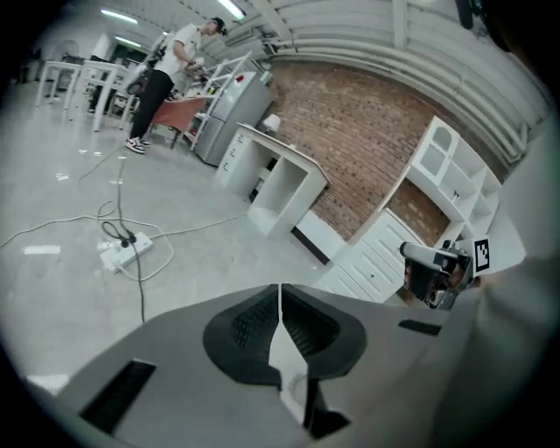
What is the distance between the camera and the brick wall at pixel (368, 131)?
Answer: 3.7 feet
